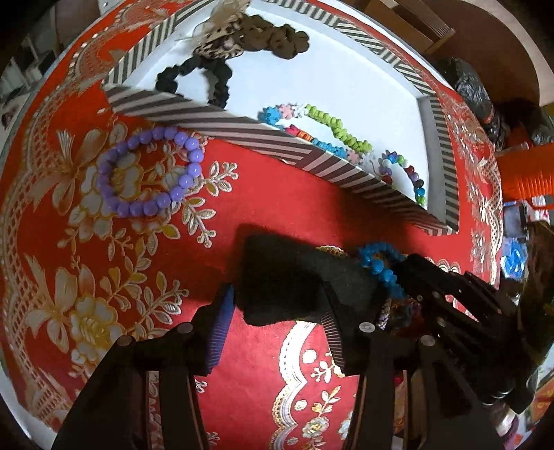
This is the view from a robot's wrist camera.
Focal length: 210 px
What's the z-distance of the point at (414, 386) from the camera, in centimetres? 4.7 centimetres
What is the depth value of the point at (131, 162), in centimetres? 11.1 centimetres
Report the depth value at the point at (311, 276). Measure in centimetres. 12.4 centimetres
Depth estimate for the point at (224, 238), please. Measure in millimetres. 129 millimetres
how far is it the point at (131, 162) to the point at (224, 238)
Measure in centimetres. 8.3 centimetres
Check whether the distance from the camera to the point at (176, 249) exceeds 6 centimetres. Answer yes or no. yes
